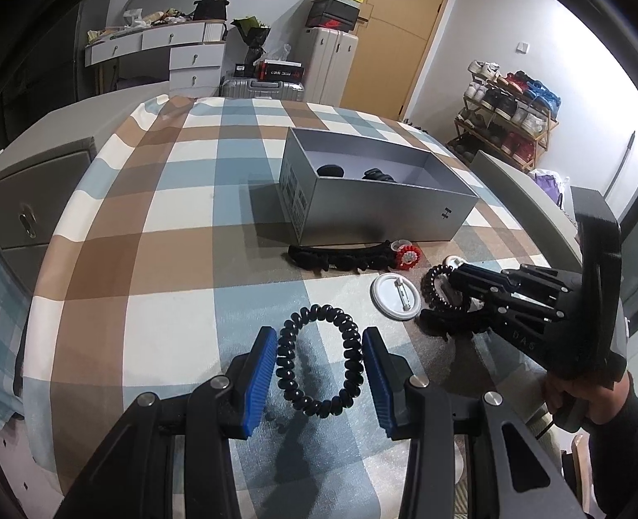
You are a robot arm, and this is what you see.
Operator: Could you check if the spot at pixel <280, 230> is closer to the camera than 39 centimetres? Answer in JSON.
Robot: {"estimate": true}
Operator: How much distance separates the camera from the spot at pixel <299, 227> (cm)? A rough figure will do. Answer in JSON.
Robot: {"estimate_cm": 20}
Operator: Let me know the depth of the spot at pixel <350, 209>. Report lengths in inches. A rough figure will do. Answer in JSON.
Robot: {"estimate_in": 7}
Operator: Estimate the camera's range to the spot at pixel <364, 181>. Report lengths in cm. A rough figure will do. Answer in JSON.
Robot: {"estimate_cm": 17}
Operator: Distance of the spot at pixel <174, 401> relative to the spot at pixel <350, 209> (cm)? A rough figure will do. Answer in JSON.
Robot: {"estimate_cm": 17}
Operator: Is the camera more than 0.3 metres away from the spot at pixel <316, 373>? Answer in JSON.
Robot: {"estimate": false}
